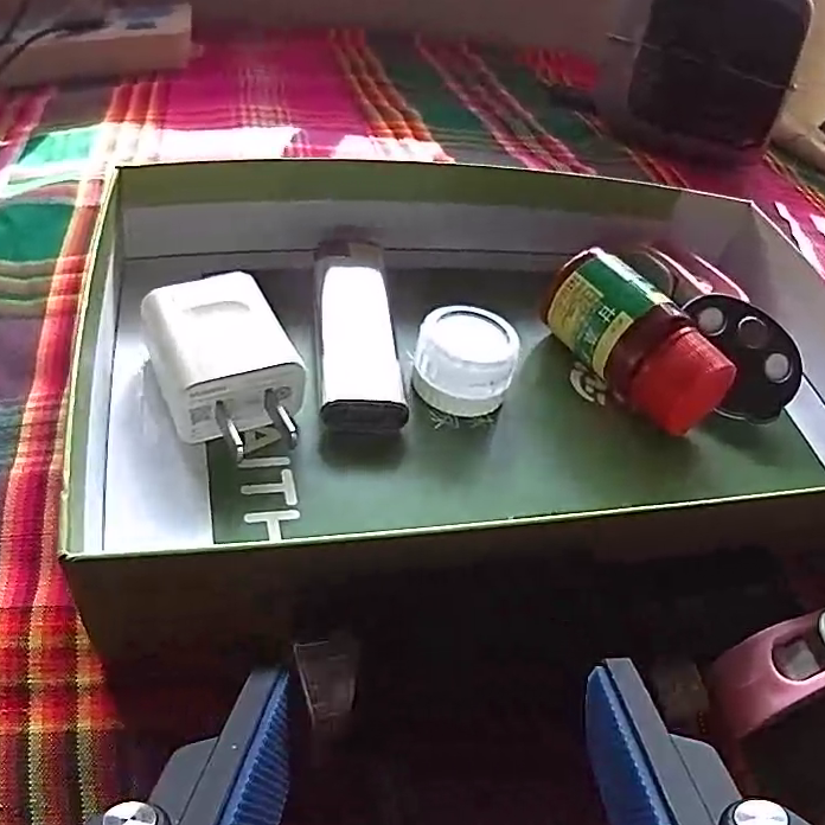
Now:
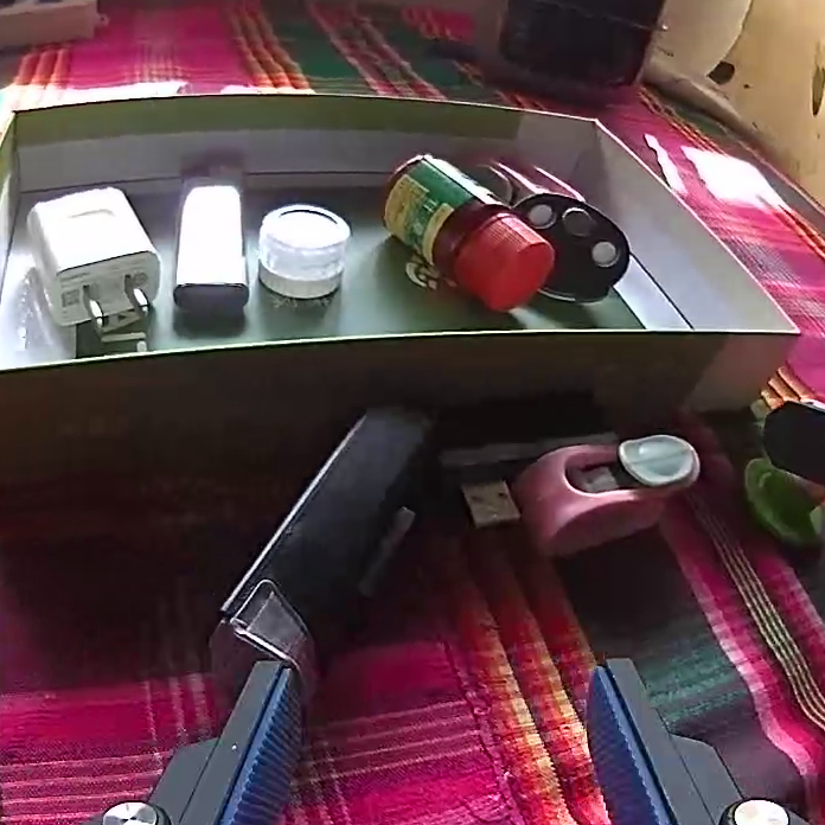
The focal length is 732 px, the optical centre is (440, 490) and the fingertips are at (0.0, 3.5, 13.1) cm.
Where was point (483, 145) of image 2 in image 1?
[633, 226]
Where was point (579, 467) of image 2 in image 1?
[780, 645]
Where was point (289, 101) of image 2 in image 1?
[430, 170]
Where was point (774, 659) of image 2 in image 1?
out of view
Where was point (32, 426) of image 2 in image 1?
[173, 605]
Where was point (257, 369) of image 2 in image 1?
[437, 544]
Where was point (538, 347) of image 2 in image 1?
[745, 510]
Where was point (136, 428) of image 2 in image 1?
[293, 604]
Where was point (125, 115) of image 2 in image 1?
[247, 179]
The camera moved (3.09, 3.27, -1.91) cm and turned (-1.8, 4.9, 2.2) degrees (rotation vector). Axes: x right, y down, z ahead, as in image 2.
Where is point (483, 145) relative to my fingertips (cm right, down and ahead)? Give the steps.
Match in image 1: (633, 226)
Lens distortion: too large to triangulate
Estimated depth ~ 28.2 cm
Right of the camera ~ 1.8 cm
Down from the camera ~ -14.5 cm
Offset = (right, down, depth) - fingertips = (1.8, -14.5, 28.2) - (0.0, 3.5, 13.1) = (1.8, -18.0, 15.1) cm
Would closing now pinch that exact spot? no
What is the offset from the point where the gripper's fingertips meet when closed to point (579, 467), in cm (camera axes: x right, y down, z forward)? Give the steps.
Match in image 1: (780, 645)
Lens distortion: too large to triangulate
Estimated depth ~ 17.5 cm
Right of the camera = (x - centre x) * depth / focal length = (579 - 440) * 17.5 / 732 = 3.3 cm
Down from the camera = (y - centre y) * depth / focal length = (467 - 490) * 17.5 / 732 = -0.5 cm
Offset = (right, down, depth) - fingertips = (3.3, -0.5, 17.5) - (0.0, 3.5, 13.1) = (3.3, -4.0, 4.4) cm
Would closing now pinch that exact spot? no
